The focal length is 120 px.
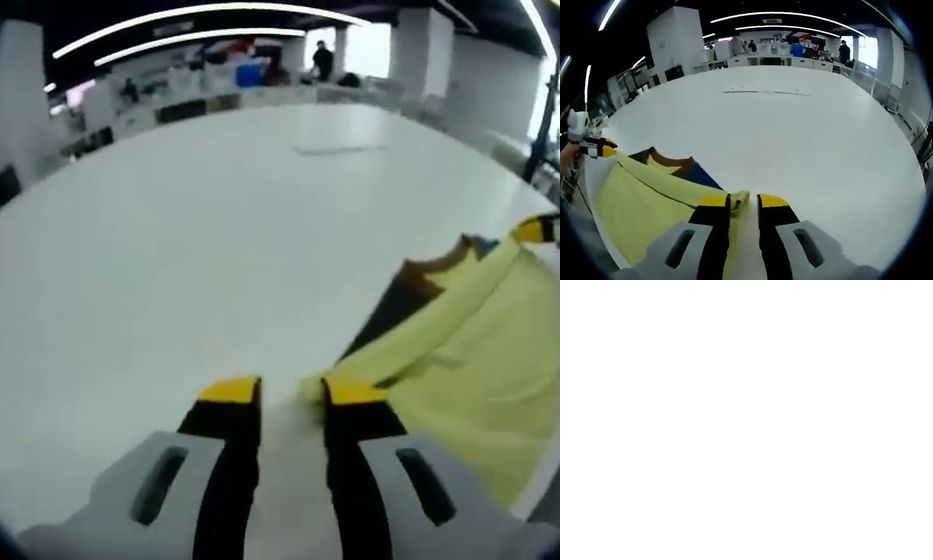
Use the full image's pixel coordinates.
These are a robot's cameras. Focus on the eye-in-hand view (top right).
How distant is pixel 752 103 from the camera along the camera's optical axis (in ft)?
1.03

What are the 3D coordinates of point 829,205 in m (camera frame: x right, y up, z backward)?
(0.101, -0.077, -0.106)

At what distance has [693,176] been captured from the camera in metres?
0.16

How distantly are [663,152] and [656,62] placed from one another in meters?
3.42

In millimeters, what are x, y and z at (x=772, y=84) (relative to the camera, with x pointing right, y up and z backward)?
(107, 214, -430)

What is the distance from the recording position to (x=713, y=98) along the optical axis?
1.249 ft

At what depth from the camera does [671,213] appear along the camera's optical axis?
0.379ft

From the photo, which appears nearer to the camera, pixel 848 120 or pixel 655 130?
pixel 848 120

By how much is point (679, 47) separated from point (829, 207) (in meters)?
3.04

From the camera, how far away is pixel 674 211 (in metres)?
0.12

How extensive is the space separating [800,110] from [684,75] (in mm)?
2805

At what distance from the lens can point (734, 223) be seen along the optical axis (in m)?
0.11

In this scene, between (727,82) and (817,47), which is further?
(817,47)

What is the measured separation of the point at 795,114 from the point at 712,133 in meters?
0.18

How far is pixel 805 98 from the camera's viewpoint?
1.028 ft

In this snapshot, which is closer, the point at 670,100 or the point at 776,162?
the point at 776,162

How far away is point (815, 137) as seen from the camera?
0.635ft
